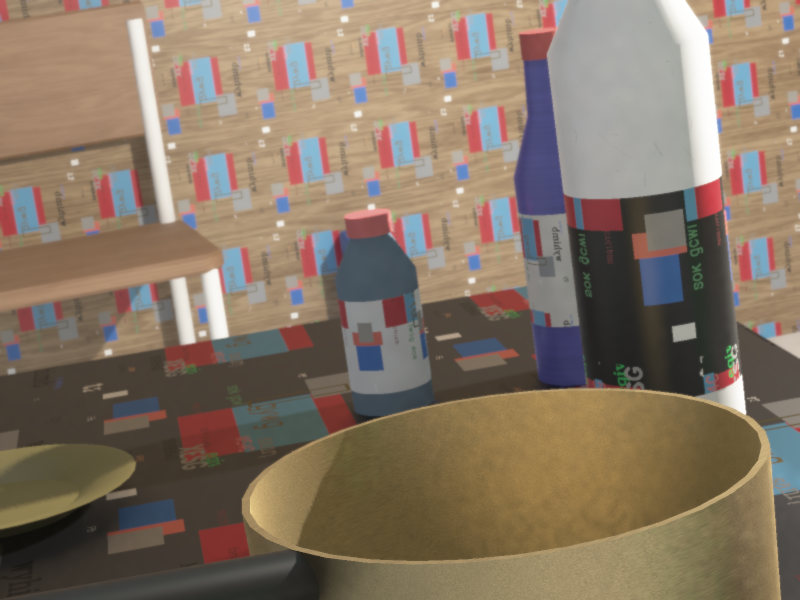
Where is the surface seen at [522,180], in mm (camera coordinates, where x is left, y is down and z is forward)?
(-80, -78, 1209)

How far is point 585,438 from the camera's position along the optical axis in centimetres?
79.5

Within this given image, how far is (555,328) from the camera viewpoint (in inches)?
48.08

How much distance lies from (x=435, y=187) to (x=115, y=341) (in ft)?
2.168

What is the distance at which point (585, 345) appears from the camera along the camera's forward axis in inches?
41.25

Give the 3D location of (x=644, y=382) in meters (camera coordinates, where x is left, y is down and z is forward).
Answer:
(-0.134, 0.045, 1.021)

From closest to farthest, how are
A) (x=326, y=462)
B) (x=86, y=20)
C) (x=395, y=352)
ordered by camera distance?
(x=326, y=462) → (x=395, y=352) → (x=86, y=20)

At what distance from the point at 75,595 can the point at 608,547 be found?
0.173m

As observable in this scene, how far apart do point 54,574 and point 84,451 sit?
187 mm

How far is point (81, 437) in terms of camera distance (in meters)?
1.268

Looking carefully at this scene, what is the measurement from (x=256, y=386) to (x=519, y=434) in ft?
1.831

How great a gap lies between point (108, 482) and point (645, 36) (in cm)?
41.4

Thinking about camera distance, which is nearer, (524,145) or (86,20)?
(524,145)

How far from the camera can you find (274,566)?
63.2 centimetres

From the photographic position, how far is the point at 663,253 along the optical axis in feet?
3.289

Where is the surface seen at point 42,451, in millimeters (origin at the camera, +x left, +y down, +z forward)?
(230, 97, 1194)

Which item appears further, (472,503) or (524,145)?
(524,145)

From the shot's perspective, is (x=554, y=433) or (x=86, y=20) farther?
(x=86, y=20)

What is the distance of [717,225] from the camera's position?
101.8 cm

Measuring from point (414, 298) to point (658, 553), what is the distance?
0.604 meters

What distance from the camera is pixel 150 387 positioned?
1379 millimetres

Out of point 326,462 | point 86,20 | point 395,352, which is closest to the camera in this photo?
point 326,462

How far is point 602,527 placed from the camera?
0.801 meters
